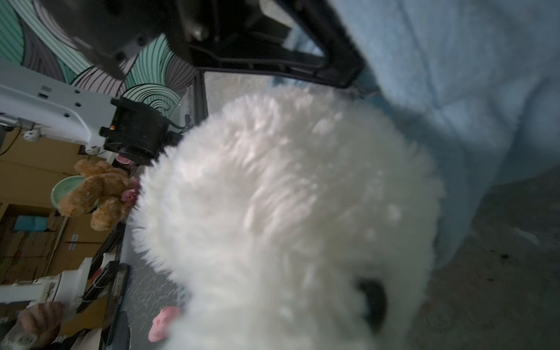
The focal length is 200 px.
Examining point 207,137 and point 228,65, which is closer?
point 207,137

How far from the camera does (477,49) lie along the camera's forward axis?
0.054 m

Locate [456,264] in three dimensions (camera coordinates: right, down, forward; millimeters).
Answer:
(109, 56, 128)

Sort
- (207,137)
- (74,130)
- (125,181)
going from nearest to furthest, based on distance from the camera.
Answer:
(207,137), (74,130), (125,181)

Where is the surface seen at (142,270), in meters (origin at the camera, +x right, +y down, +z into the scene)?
(-0.344, 0.217, 0.462)

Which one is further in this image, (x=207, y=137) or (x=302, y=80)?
(x=302, y=80)

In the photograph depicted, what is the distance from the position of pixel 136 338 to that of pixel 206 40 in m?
0.538

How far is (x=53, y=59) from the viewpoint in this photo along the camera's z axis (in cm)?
47.9

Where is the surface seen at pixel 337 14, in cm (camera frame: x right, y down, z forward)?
(1.7, -5.1, 6.8)

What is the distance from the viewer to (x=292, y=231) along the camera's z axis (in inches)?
1.92

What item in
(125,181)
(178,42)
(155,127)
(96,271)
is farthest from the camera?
(96,271)

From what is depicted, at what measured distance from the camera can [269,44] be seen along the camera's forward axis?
0.307ft

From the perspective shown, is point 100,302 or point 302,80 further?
point 100,302

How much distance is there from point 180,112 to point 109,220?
0.349 m

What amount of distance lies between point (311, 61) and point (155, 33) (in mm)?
69

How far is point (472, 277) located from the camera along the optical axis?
0.122m

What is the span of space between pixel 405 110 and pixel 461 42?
2.0cm

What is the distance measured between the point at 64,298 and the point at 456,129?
109.8 cm

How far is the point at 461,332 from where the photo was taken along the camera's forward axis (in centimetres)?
11.9

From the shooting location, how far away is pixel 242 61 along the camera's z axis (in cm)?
9.0

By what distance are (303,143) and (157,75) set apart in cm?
68.3

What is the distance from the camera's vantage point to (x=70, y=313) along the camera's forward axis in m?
0.677

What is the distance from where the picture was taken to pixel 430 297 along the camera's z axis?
0.132 m
